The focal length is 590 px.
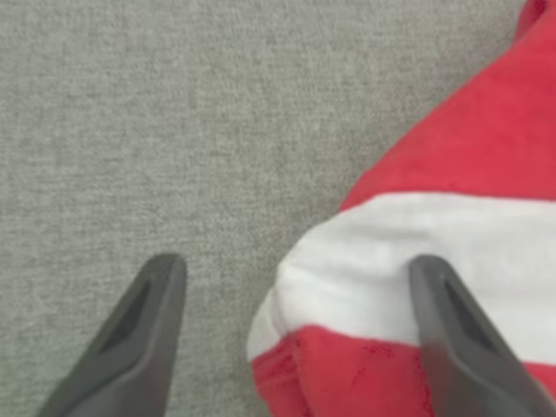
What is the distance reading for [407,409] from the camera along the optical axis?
0.094 metres

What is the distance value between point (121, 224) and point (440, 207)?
0.237 feet

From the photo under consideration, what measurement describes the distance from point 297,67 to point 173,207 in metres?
0.053

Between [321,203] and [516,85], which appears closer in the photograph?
[516,85]

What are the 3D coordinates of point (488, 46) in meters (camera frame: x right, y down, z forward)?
(0.061, -0.047, 0.168)

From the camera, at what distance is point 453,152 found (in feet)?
0.355

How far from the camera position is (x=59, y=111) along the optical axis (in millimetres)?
150

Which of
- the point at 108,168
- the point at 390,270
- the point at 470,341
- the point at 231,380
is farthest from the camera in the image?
the point at 108,168

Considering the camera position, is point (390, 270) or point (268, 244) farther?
point (268, 244)

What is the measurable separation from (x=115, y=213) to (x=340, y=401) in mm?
71

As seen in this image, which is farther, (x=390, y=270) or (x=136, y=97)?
(x=136, y=97)

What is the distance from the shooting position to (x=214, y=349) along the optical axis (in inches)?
4.93

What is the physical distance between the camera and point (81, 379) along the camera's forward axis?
78 mm

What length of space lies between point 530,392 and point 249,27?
0.127 m

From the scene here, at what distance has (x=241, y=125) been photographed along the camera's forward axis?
151 mm

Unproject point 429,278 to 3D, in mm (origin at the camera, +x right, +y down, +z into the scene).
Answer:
(24, 11, 91)

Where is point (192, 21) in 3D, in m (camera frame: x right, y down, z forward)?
(-0.023, -0.052, 0.166)

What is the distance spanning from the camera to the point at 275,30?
0.167 m

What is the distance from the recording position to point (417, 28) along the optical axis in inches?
6.69

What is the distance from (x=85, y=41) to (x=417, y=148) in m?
0.098

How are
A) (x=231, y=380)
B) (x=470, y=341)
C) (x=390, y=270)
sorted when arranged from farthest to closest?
1. (x=231, y=380)
2. (x=390, y=270)
3. (x=470, y=341)

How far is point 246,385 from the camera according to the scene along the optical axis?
0.122 m

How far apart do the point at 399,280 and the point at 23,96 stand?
0.106 meters
